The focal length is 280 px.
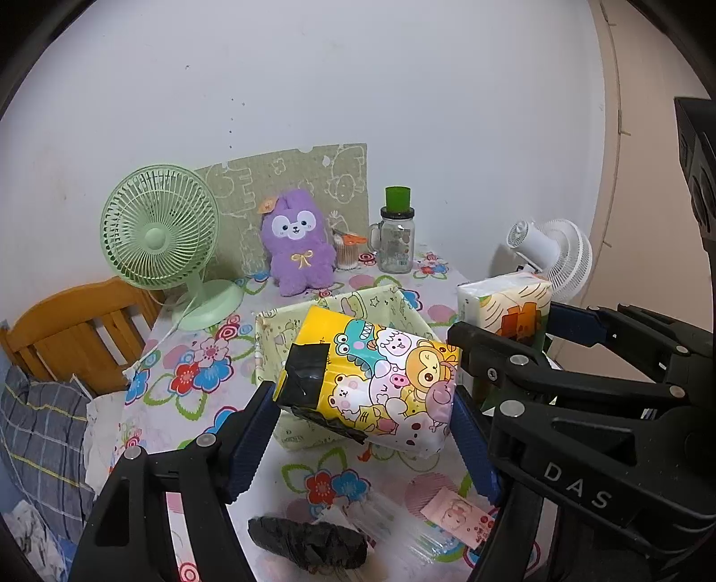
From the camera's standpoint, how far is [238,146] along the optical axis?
1.524 ft

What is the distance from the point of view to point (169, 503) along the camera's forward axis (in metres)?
0.208

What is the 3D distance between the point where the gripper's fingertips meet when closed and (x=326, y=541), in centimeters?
15.9

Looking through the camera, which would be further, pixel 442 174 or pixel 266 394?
pixel 442 174

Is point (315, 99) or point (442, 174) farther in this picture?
point (442, 174)

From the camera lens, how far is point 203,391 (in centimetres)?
35.4

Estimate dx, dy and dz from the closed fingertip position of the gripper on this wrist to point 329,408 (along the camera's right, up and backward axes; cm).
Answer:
(-1.2, -0.3, 2.7)

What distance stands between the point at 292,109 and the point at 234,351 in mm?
502

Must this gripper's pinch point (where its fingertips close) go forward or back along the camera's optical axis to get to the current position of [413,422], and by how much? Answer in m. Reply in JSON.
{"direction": "back", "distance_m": 0.031}

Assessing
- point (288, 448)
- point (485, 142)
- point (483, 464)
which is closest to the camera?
point (483, 464)

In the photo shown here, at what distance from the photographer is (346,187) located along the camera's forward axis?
595 mm

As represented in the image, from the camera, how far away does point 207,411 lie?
326 mm

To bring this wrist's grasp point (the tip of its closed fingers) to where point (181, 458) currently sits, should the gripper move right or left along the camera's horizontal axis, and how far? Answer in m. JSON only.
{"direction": "left", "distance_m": 0.054}

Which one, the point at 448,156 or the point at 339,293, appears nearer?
the point at 339,293

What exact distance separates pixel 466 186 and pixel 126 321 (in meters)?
1.017

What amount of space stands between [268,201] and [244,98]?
248 millimetres

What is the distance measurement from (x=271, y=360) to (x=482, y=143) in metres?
0.753

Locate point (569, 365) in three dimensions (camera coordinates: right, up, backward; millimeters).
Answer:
(1093, -272, -1119)

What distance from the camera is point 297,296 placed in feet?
1.805

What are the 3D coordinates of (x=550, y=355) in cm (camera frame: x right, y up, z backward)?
(106.2, -23.8, -126.5)

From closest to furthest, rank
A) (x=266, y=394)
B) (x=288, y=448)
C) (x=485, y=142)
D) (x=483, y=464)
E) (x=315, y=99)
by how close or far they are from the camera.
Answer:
1. (x=483, y=464)
2. (x=266, y=394)
3. (x=288, y=448)
4. (x=315, y=99)
5. (x=485, y=142)

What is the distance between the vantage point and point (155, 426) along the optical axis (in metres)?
0.294

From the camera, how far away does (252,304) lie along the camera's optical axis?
534 millimetres

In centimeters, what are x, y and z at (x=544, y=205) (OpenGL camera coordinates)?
(67.1, 39.5, -78.8)

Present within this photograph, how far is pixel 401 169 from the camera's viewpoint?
0.604m

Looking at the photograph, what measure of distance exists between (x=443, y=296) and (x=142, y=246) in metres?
0.544

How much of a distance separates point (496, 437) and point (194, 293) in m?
0.576
